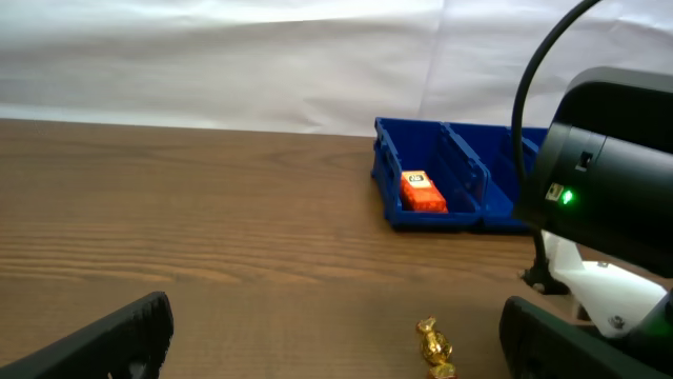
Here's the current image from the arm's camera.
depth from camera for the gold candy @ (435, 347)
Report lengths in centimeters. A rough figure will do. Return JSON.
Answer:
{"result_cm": 26}
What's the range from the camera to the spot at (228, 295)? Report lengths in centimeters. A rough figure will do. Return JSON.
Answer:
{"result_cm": 30}
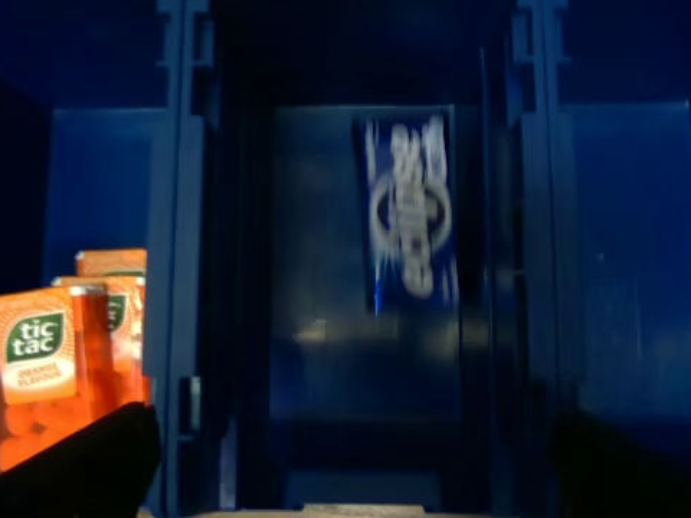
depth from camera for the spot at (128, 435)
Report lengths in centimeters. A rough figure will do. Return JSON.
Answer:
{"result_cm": 9}
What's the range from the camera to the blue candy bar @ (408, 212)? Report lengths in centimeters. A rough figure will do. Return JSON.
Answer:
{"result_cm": 18}
